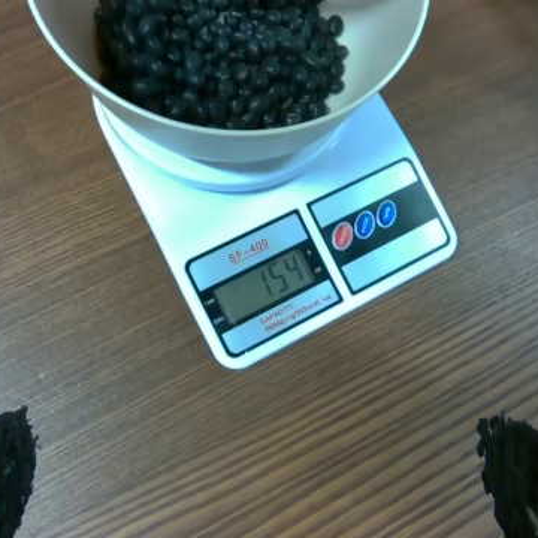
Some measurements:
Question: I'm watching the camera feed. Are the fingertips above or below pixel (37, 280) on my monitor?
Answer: Below

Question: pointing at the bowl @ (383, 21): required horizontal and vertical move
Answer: 2.2 inches to the right, then 3.1 inches up

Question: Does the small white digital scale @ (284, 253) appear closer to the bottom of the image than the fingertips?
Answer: No

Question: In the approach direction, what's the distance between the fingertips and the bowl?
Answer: Around 7.6 inches

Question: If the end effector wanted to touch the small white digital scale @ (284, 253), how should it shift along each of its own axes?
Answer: 0.3 inches to the right, then 1.3 inches down, then 6.5 inches forward

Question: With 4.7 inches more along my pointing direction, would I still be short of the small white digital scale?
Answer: Yes

